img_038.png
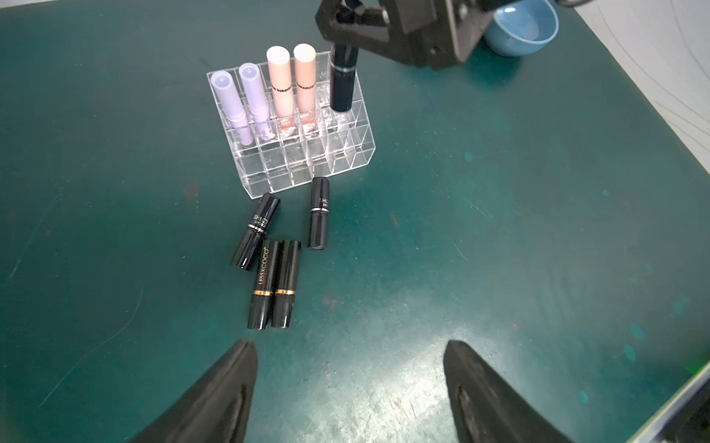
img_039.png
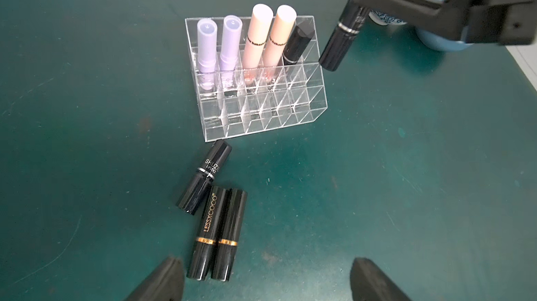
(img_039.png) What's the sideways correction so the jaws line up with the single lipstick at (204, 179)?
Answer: 2.5 inches left.
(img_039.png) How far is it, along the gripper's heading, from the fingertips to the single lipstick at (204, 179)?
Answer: 5.1 inches.
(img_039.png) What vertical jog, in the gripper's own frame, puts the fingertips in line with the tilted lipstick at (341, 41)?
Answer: 2.8 inches up.
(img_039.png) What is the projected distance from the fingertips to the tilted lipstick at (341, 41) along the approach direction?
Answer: 5.8 inches.
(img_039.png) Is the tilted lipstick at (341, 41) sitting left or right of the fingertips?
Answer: Right.
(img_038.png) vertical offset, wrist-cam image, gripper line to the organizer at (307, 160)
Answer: 0.4 inches up.
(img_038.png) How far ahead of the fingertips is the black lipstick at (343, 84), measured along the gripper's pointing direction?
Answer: 5.1 inches.
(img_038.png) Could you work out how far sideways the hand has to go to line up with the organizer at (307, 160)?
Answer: 1.9 inches left.
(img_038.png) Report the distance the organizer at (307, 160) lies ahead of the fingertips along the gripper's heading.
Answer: 8.6 inches.
